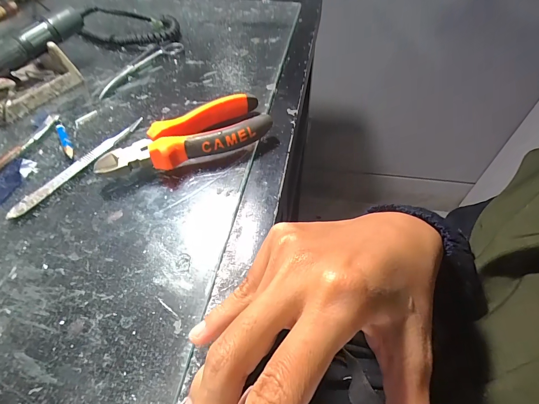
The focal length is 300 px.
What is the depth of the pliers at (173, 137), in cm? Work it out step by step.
Edge pixels: (94, 172), (267, 114)
Actual size parallel to the image plane: about 16.4 cm
Apparent size = sqrt((267 - 94)^2 + (172 - 114)^2) = 182 px
Distance from the camera = focal length * actual size / apparent size = 300 * 16.4 / 182 = 27.0 cm
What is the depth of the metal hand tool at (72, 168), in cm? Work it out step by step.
Edge pixels: (5, 219), (140, 122)
Actual size parallel to the image plane: about 14.8 cm
Apparent size = sqrt((140 - 5)^2 + (219 - 122)^2) = 166 px
Distance from the camera = focal length * actual size / apparent size = 300 * 14.8 / 166 = 26.7 cm
